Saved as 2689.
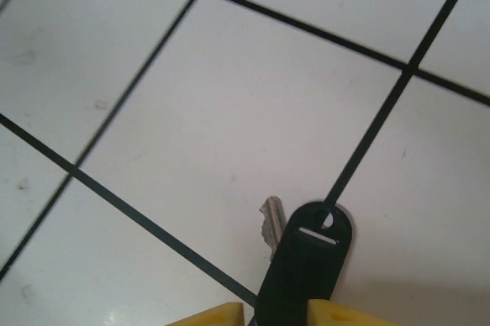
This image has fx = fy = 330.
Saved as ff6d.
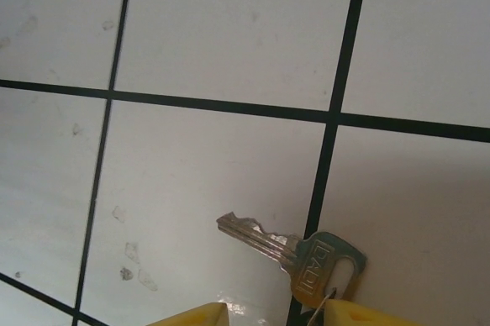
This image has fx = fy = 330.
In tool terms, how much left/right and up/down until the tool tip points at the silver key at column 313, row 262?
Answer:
Jog 1.2 cm to the right and 0.6 cm up.
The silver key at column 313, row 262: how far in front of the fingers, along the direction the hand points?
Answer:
1.8 cm forward.
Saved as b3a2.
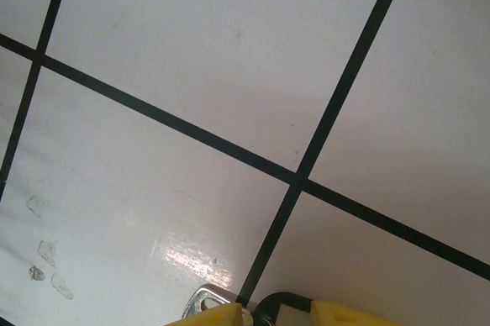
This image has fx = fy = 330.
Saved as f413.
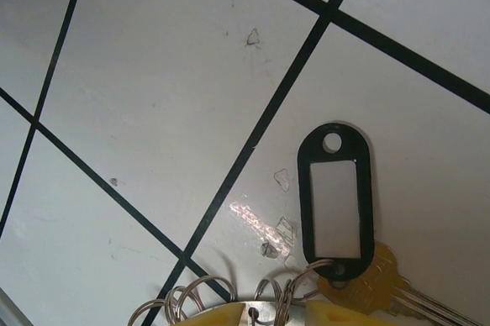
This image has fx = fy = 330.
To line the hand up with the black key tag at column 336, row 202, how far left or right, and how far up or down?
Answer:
The offset is 1.9 cm to the right and 2.4 cm up.
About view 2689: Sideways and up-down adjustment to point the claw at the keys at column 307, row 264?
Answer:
Slide 1.1 cm to the right and 0.3 cm up.
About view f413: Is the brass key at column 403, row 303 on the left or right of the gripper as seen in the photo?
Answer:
Right, as far as I can tell.
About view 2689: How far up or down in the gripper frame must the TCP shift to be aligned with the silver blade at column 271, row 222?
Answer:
Should be 1.1 cm up.
